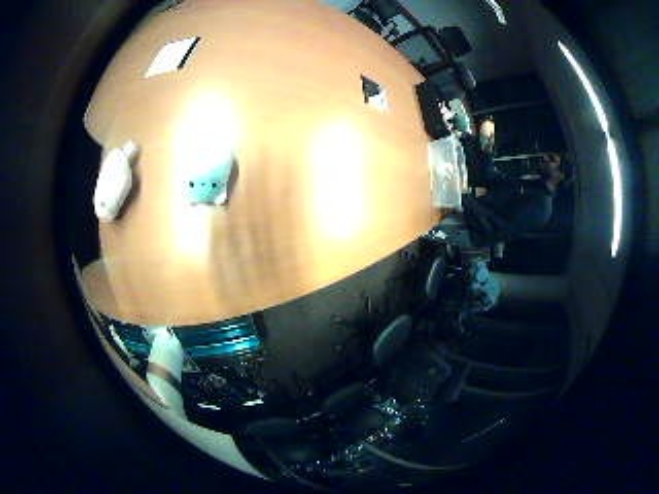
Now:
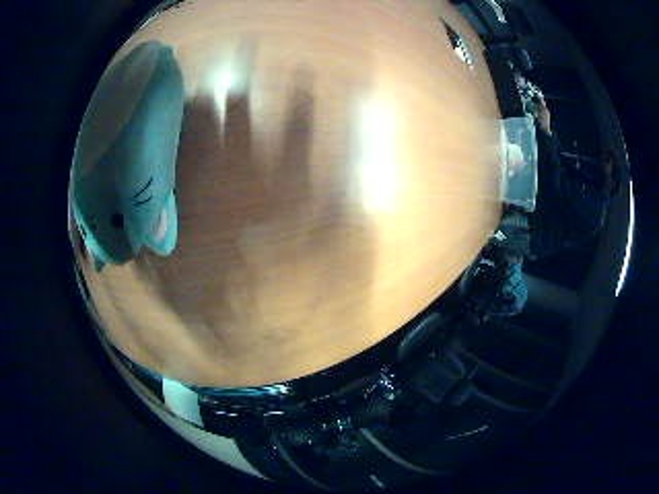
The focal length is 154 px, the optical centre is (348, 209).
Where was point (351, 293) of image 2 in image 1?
[289, 239]
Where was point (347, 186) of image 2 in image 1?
[283, 189]
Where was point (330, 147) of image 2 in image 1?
[277, 174]
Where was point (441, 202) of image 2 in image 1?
[343, 199]
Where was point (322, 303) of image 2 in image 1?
[274, 241]
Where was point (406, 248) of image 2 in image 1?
[320, 221]
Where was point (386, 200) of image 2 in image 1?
[303, 195]
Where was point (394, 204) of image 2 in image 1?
[308, 198]
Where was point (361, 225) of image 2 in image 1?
[291, 205]
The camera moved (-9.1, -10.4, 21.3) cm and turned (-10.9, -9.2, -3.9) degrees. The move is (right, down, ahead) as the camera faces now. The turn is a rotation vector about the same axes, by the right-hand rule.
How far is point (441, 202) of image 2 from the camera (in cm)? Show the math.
In image 1: (343, 199)
Lens distortion: too large to triangulate
Depth by eye ≈ 23.2 cm
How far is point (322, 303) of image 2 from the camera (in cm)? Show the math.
In image 1: (274, 241)
Lens distortion: too large to triangulate
Depth by eye ≈ 15.0 cm
